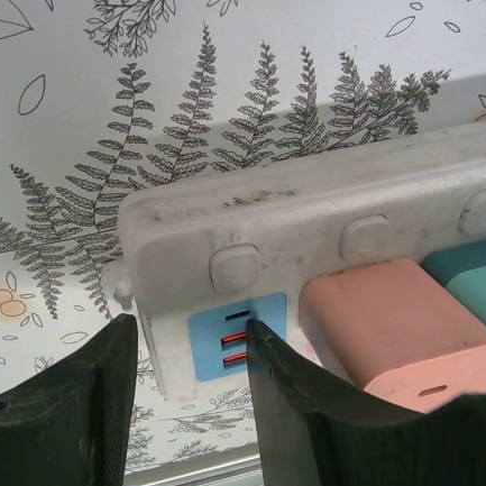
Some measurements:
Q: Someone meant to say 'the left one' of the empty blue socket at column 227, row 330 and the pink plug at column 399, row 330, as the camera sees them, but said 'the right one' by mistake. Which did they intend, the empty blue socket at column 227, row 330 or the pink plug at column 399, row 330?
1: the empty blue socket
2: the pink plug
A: 1
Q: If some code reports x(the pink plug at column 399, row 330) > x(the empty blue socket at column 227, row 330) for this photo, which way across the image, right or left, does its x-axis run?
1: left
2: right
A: 2
